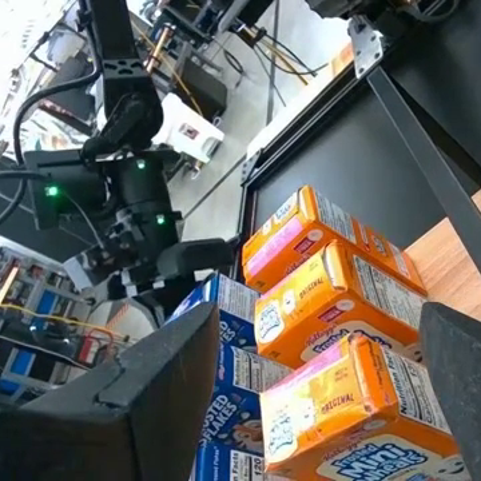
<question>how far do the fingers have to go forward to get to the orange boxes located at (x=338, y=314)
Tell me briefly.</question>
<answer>Approximately 111 millimeters.</answer>
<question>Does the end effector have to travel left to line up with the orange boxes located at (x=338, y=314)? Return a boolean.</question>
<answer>False</answer>
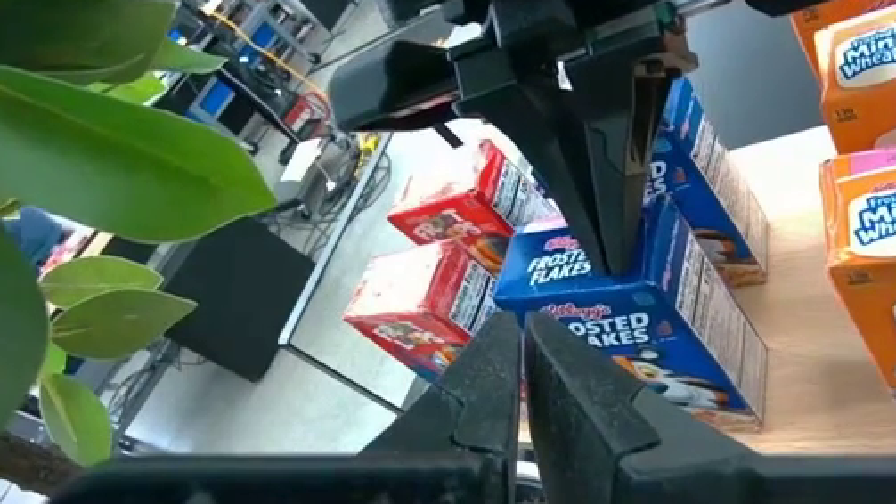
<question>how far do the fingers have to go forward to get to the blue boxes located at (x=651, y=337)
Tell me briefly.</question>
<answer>Approximately 93 millimeters.</answer>
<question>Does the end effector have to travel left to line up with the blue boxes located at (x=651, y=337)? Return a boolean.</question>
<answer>False</answer>
